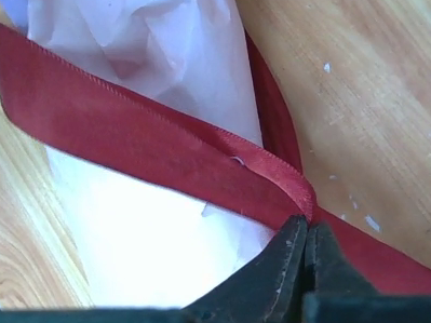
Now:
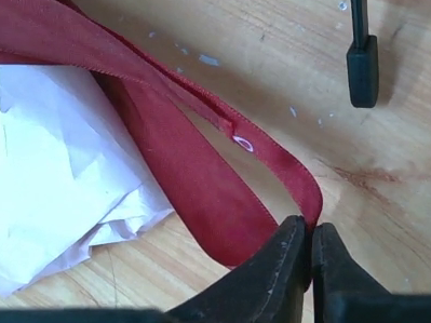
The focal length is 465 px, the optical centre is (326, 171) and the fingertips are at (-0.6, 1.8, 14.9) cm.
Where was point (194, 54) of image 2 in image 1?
[362, 212]
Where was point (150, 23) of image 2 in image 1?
[336, 167]
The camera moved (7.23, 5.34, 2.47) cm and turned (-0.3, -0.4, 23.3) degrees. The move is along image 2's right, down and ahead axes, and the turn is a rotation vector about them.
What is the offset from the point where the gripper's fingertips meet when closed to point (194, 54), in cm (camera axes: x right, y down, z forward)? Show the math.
Same point in image 1: (362, 212)
Lens distortion: small
With the camera's turn undone = (362, 212) rotated by (0.3, 0.4, -23.3) degrees = (378, 191)
Shift in x = 378 − 194 = 184 px
Pixels from centre = 378 − 326 = 52 px
Depth = (focal length × move right − pixels from centre × move ahead) ÷ shift = (465 × 7.23 − 52 × 2.47) ÷ 184 = (3361.95 − 128.44) ÷ 184 = 3233.51 ÷ 184 = 17.6 cm
Right of the camera = (x − centre x) × depth ÷ focal length = (194 − 326) × 17.6 ÷ 465 = -5.0 cm
Down from the camera = (y − centre y) × depth ÷ focal length = (54 − 171) × 17.6 ÷ 465 = -4.4 cm
From the fingertips = (right, down, depth) − fingertips = (-5.0, -4.4, 17.6) − (-0.6, 1.8, 14.9) = (-4.4, -6.2, 2.7) cm
Would closing now pinch that exact spot? no
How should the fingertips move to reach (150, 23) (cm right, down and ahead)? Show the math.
Same point in image 1: (336, 167)
Lens distortion: small
With the camera's turn undone = (336, 167) rotated by (0.3, 0.4, -23.3) degrees = (336, 160)
Shift in x = 336 − 150 = 186 px
Pixels from centre = 336 − 326 = 10 px
Depth = (focal length × move right − pixels from centre × move ahead) ÷ shift = (465 × 7.23 − 10 × 2.47) ÷ 186 = (3361.95 − 24.7) ÷ 186 = 3337.25 ÷ 186 = 17.9 cm
Right of the camera = (x − centre x) × depth ÷ focal length = (150 − 326) × 17.9 ÷ 465 = -6.8 cm
Down from the camera = (y − centre y) × depth ÷ focal length = (23 − 171) × 17.9 ÷ 465 = -5.7 cm
From the fingertips = (right, down, depth) − fingertips = (-6.8, -5.7, 17.9) − (-0.6, 1.8, 14.9) = (-6.2, -7.5, 3.0) cm
Would closing now pinch that exact spot? no
